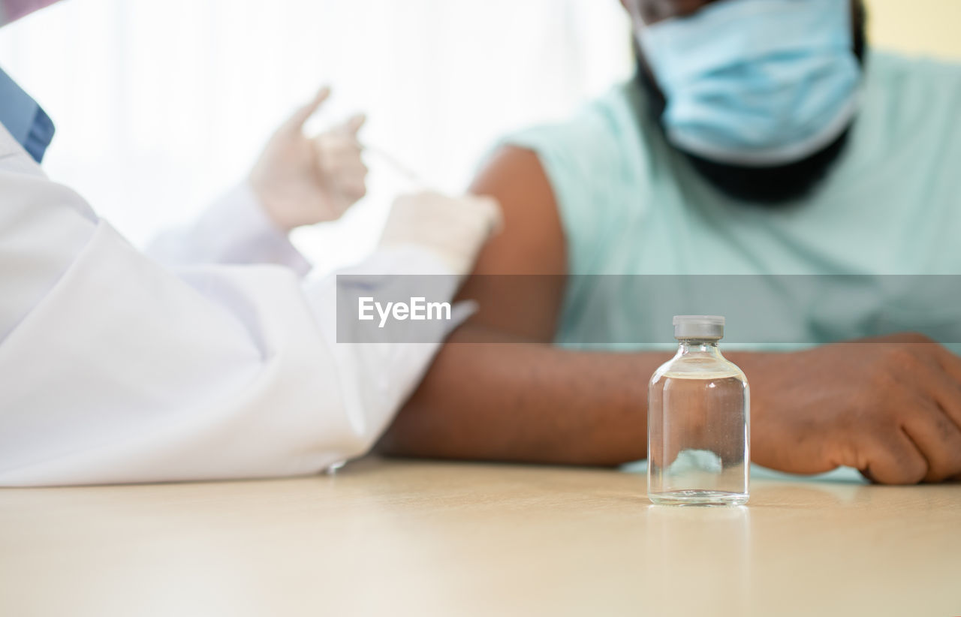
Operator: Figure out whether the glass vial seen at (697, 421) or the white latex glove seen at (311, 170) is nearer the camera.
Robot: The glass vial
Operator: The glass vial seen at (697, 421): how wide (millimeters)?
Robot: 45 millimeters
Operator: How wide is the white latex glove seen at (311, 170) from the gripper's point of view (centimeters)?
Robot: 9.5 centimeters
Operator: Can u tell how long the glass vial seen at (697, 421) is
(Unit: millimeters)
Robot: 84 millimeters
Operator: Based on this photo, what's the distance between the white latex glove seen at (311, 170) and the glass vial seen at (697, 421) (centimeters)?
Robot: 42.4 centimeters
